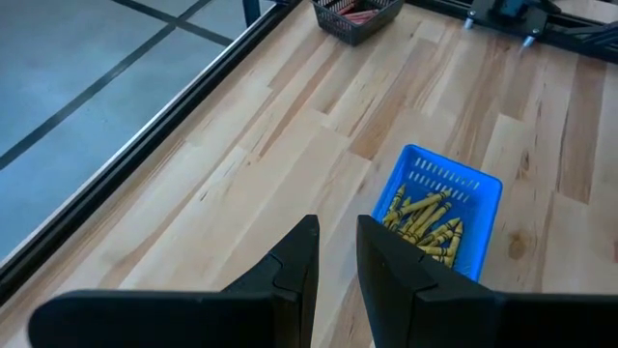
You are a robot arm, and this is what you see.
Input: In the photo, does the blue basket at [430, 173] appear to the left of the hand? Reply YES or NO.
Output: NO
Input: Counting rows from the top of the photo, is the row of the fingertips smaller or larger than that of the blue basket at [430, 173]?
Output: larger
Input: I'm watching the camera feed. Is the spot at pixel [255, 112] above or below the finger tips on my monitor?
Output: above
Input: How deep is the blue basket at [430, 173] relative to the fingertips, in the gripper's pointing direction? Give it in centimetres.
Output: 26.4 centimetres
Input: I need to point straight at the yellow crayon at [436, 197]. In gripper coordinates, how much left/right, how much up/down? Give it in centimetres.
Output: right by 14.4 centimetres, down by 10.0 centimetres
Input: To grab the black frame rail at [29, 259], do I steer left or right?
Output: left
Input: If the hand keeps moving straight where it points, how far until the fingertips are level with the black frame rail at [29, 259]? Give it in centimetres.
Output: 19.8 centimetres
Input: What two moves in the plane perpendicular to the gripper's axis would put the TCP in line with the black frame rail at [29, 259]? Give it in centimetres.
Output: left by 32.7 centimetres, down by 15.1 centimetres
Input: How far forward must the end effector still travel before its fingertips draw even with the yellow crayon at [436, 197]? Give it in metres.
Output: 0.256 metres
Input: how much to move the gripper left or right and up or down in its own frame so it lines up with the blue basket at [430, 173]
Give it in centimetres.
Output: right by 13.5 centimetres, down by 7.1 centimetres
